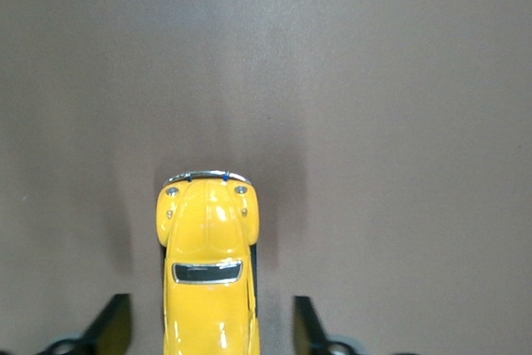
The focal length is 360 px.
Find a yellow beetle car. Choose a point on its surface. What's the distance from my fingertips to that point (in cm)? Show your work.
Where the fingertips would meet: pixel (215, 310), depth ≈ 16.4 cm
Yellow beetle car: pixel (206, 208), depth ≈ 15.5 cm
Forward = object depth - fingertip depth = 15.5 - 16.4 = -0.9 cm
Right of the fingertips ≈ -0.3 cm
Down from the fingertips ≈ -4.7 cm
Straight-line distance = sqrt(forward^2 + right^2 + down^2) = sqrt((-0.9)^2 + (-0.3)^2 + (-4.7)^2) = 4.8 cm
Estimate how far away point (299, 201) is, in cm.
18.3
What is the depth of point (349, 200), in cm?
18.5
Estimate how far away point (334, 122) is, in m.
0.181
